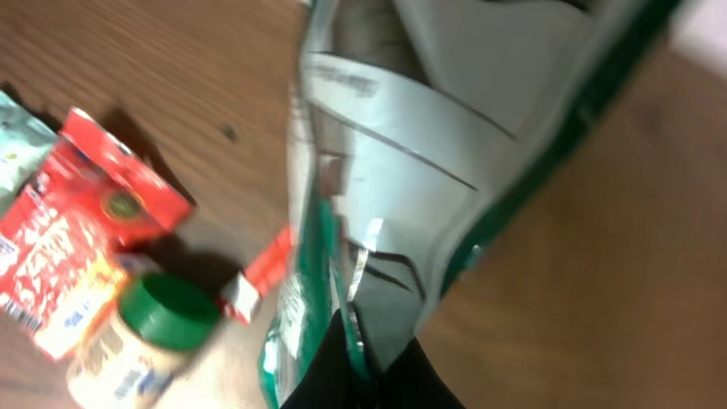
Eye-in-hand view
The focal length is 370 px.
In which direction, right or left, would the package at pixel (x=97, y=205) travel across the frame if it were taken away from the middle? Answer in JSON.
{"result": "left"}

Would tapping the green lid from the right move it closer to the middle of the image? Answer in JSON.
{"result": "no"}

Which side of the image centre is crowded by the green lid, right or left? Answer in JSON.
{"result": "left"}

